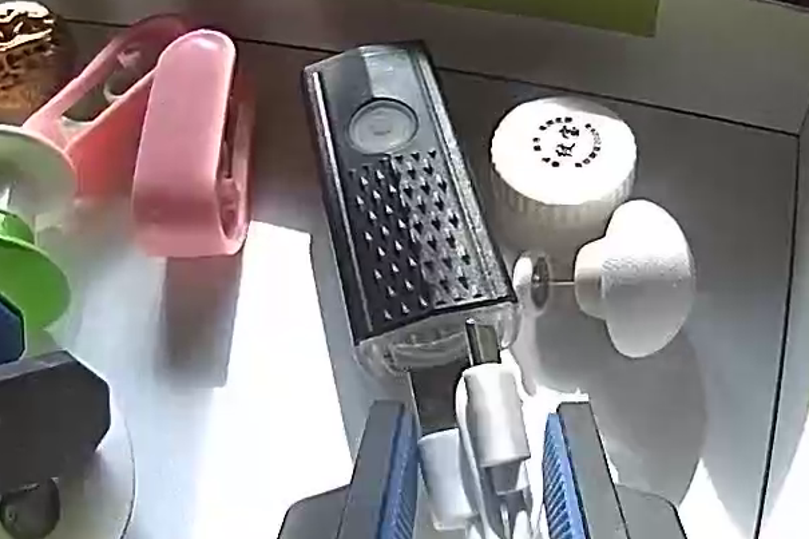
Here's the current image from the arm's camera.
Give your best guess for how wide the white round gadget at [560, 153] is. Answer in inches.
1 in.
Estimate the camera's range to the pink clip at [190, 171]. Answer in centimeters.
15 cm.
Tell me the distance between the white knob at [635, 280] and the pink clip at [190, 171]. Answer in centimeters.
8 cm.
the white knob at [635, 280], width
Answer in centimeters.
2 cm.
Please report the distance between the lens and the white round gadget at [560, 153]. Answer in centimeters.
15 cm.
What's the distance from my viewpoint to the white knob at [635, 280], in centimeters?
13 cm.
